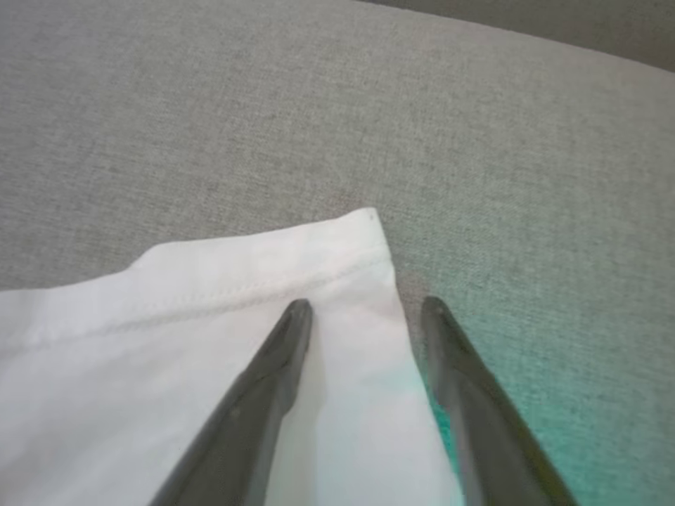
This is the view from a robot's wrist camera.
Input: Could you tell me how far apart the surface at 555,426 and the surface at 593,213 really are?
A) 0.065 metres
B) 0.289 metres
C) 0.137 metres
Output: A
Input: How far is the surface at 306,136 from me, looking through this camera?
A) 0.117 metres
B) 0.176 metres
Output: A
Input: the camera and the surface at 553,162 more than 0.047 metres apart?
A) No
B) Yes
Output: B
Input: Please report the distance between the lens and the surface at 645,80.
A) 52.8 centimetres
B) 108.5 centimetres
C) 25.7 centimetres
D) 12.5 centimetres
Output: D
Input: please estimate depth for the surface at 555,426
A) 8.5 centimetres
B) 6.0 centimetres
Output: A
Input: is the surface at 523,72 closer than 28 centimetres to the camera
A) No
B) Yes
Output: B
